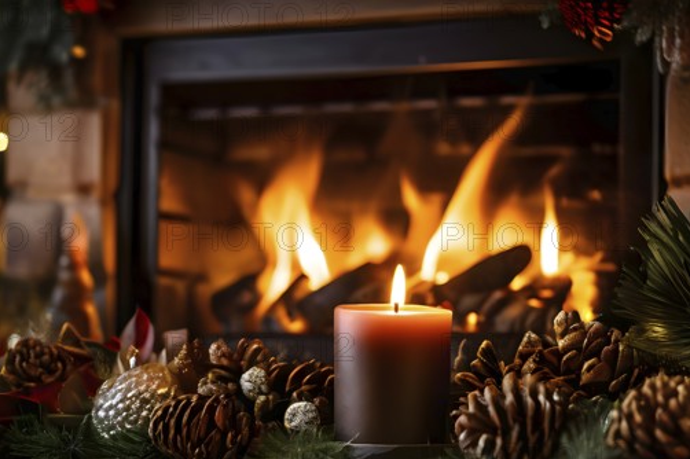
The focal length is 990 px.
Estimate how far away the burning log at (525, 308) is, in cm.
143.5
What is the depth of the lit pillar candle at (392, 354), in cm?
82.2
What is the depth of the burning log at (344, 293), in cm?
152.6
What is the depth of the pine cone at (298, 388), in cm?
90.9
